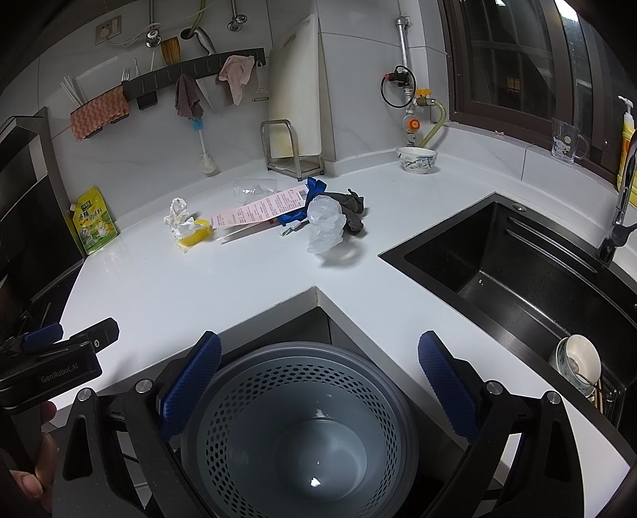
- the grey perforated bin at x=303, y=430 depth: 41.5 centimetres
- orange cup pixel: not found
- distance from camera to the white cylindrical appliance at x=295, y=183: not in frame
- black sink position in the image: x=518, y=271
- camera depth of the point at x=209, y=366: 9.4 centimetres
